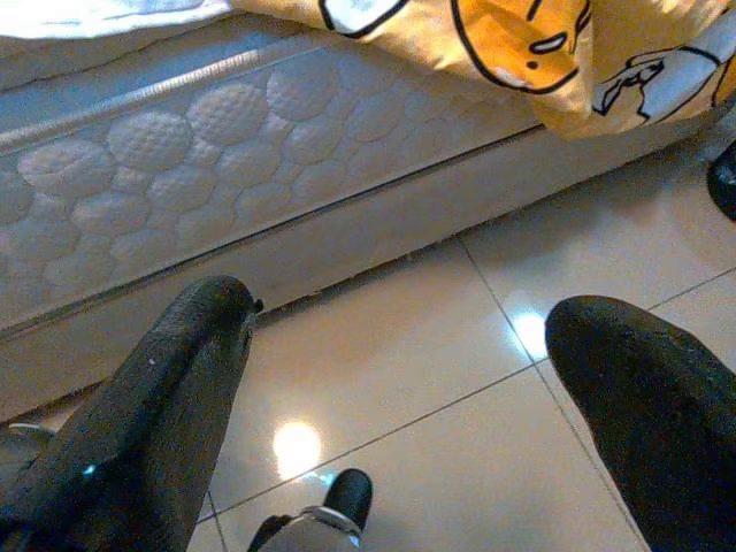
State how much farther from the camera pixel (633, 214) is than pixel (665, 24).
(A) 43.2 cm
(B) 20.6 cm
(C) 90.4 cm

(A) 43.2 cm

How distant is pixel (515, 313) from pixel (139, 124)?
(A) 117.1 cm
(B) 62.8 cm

(B) 62.8 cm

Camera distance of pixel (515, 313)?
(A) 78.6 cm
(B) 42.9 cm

(A) 78.6 cm

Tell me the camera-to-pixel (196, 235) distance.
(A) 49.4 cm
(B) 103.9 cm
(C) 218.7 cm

(A) 49.4 cm

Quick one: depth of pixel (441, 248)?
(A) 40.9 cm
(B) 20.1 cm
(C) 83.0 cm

(C) 83.0 cm

